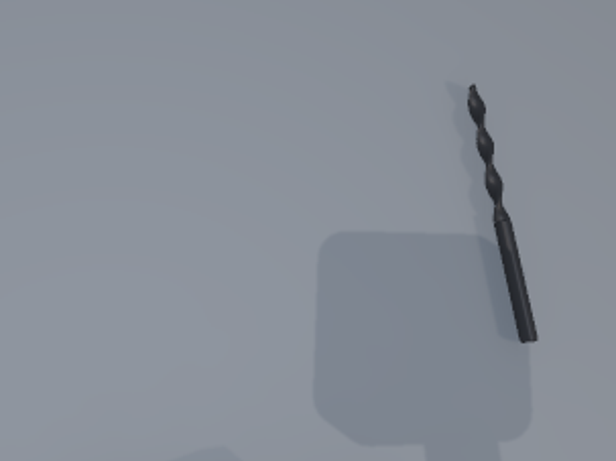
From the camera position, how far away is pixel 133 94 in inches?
5.52

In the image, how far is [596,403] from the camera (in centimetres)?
15.9

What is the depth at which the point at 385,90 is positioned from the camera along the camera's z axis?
0.161 meters

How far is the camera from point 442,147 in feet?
0.531

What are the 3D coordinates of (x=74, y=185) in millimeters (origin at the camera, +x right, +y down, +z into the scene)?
(-50, -10, 132)

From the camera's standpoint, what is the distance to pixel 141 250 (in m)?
0.133

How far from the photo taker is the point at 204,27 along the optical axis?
0.150 m

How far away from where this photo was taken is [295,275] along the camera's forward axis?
0.143 metres

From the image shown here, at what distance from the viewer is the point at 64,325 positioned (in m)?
0.125

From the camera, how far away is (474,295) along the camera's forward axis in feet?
0.509
